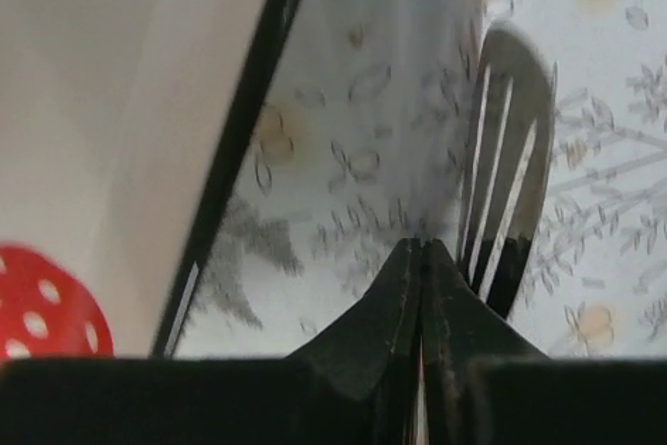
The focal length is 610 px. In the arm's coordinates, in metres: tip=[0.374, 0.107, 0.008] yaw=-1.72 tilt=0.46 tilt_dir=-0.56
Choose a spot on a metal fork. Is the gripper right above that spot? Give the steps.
Metal fork: at (509, 148)
Going straight down, the gripper lands at: (420, 248)
Error right in the image ≈ 0.022 m
Error up in the image ≈ 0.023 m
Image right, in the arm's axes = (cos(yaw), sin(yaw)) = (cos(-1.72), sin(-1.72)) = (-0.149, -0.989)
Image up, in the arm's axes = (-sin(yaw), cos(yaw)) = (0.989, -0.149)
Move = error right × image right + error up × image up = 0.022 × (-0.149, -0.989) + 0.023 × (0.989, -0.149) = (0.019, -0.025) m
Goal = tip + move = (0.374, 0.107) + (0.019, -0.025) = (0.393, 0.082) m
Length of the move = √(0.019² + (-0.025)²) = 0.031 m
Lined up (within 0.02 m)? 0.031 ≥ 0.02, so no
